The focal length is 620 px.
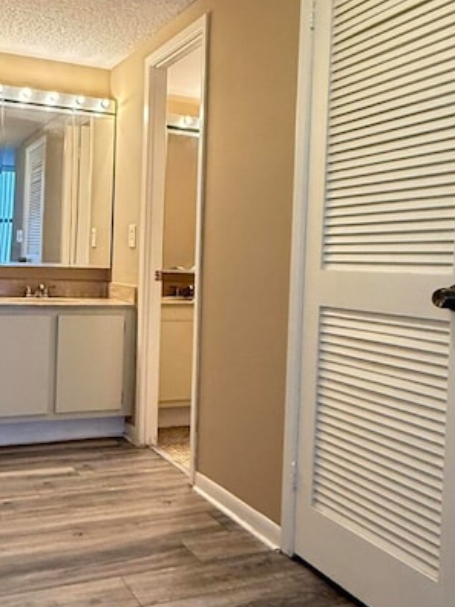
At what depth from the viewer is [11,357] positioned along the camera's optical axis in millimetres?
3256

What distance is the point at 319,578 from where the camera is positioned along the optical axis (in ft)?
6.91

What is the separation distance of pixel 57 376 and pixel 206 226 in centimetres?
125

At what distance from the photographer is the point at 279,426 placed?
2.32m

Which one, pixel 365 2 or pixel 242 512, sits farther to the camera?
pixel 242 512

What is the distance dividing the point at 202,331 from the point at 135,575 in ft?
3.66

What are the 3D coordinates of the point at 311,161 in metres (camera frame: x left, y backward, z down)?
(-0.28, -2.14, -0.48)

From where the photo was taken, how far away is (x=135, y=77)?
357 cm

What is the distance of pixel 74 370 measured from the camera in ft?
11.2

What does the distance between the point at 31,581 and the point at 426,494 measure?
122 cm

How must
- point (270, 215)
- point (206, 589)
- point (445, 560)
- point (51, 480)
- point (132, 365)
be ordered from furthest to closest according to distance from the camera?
point (132, 365) > point (51, 480) > point (270, 215) > point (206, 589) > point (445, 560)

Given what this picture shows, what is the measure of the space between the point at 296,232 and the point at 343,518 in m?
0.95

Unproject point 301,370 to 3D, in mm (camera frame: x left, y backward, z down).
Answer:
(-248, -2206, 229)

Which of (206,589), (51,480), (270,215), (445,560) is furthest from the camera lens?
(51,480)

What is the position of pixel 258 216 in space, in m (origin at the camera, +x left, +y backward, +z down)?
(-0.11, -2.44, -0.34)

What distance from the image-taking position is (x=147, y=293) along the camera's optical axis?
11.4 ft

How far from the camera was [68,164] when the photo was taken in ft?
12.4

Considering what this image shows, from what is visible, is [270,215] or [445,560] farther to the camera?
[270,215]

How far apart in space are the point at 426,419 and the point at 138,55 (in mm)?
2720

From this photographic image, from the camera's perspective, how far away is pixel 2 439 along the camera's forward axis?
11.0 feet

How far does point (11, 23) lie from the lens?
3.14 m

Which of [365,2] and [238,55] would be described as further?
[238,55]

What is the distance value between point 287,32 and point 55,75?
2.03 metres
